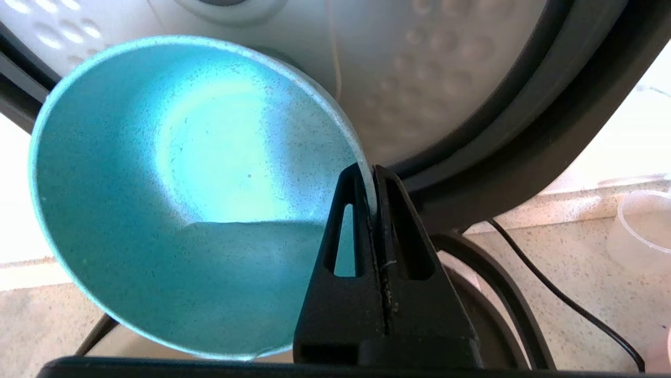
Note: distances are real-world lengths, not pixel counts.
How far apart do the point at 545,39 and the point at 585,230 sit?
40.9 centimetres

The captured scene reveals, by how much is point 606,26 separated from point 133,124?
0.586 feet

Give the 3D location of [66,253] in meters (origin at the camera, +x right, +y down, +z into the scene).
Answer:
(-0.092, 0.022, 0.115)

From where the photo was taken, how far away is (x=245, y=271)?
159mm

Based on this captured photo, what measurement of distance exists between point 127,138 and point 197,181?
0.114 feet

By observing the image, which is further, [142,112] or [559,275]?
[559,275]

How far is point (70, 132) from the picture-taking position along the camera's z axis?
0.11 metres

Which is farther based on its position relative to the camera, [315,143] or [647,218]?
[647,218]

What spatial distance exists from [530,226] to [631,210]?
12.3cm

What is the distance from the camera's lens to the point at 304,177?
0.511ft

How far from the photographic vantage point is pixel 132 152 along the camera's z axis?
13.7cm

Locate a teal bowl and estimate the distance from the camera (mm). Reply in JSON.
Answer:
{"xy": [183, 184], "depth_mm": 156}

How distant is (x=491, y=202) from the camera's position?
18.2 centimetres

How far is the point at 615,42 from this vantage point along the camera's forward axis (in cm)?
12.2

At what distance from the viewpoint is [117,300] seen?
0.12 m

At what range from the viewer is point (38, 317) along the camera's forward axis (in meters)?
0.39

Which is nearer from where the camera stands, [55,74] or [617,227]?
[55,74]

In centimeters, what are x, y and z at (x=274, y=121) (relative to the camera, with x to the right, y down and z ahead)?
(-2.6, -2.9, 14.4)
